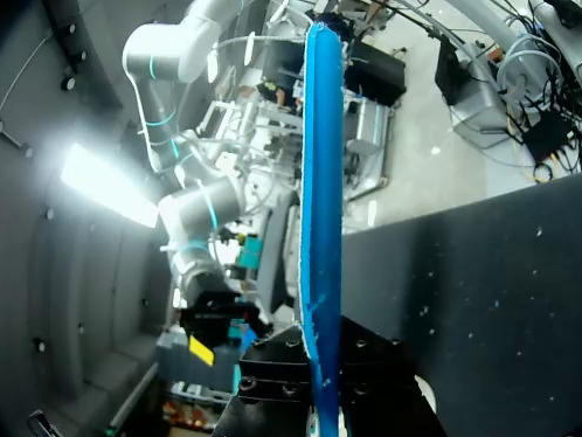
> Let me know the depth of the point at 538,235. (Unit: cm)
About 10.9 centimetres from the camera.
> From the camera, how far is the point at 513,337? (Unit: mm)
106 millimetres, roughly.
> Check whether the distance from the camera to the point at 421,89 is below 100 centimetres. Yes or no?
No.
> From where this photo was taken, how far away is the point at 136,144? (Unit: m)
It's roughly 2.862 metres from the lens.
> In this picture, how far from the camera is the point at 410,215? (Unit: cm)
Around 138.1 centimetres.
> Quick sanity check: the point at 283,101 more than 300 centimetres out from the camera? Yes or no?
No.
